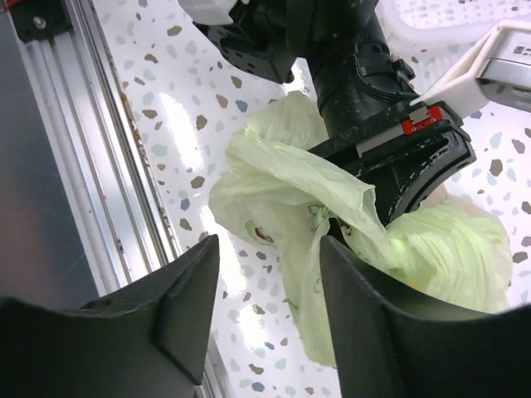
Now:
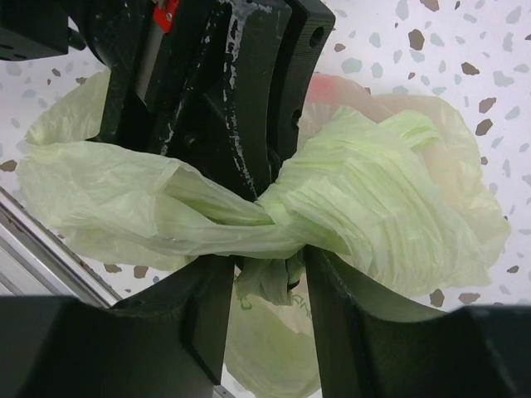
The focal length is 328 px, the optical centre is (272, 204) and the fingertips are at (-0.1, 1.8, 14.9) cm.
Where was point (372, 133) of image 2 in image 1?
[467, 221]
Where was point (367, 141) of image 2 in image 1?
[465, 224]
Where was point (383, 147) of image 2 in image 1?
[474, 232]
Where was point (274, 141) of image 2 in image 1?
[410, 206]
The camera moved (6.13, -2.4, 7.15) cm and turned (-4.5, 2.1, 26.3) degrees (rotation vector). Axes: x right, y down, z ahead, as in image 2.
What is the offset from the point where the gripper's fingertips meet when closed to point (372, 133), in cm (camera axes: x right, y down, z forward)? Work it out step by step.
In image 1: (467, 221)
Lens distortion: too large to triangulate
Depth by eye ≈ 13.3 cm
Right of the camera = (x - centre x) × depth / focal length = (372 - 272) × 13.3 / 328 = 4.1 cm
Down from the camera = (y - centre y) × depth / focal length = (133 - 204) × 13.3 / 328 = -2.9 cm
From the fingertips = (right, down, depth) - fingertips = (4.1, -2.9, 13.3) - (-0.1, 1.8, 14.9) = (4.2, -4.7, -1.6) cm
Between the fingers? no
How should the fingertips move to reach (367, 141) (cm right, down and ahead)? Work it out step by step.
In image 1: (465, 224)
Lens distortion: small
With the camera's turn undone = (465, 224) rotated by (4.5, -2.1, -26.3) degrees = (434, 115)
Parallax in x = 434 - 367 = 67 px
Pixels from centre = 434 - 272 = 162 px
Depth = (focal length × move right - pixels from centre × move ahead) / parallax = (328 × 6.13 - 162 × 7.15) / 67 = (2010.64 - 1158.3) / 67 = 852.34 / 67 = 12.7 cm
Right of the camera = (x - centre x) × depth / focal length = (367 - 272) × 12.7 / 328 = 3.7 cm
Down from the camera = (y - centre y) × depth / focal length = (141 - 204) × 12.7 / 328 = -2.4 cm
From the fingertips = (right, down, depth) - fingertips = (3.7, -2.4, 12.7) - (-0.1, 1.8, 14.9) = (3.8, -4.2, -2.2) cm
Between the fingers? no
